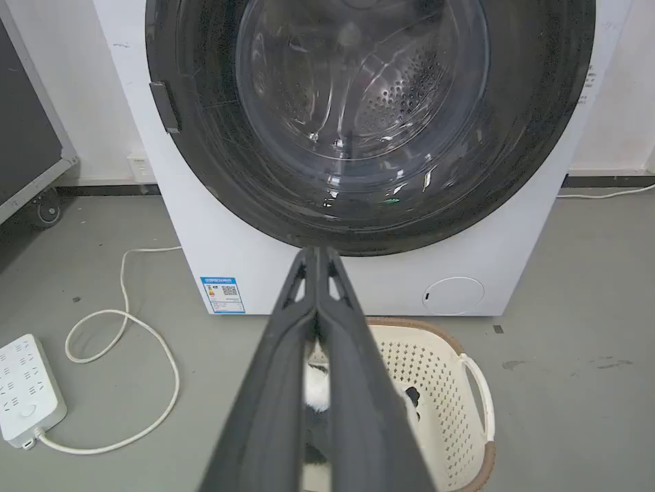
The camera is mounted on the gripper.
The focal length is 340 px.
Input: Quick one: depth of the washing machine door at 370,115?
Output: approx. 46.8 cm
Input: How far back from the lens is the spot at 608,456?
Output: approx. 50.1 cm
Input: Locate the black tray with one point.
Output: not in view
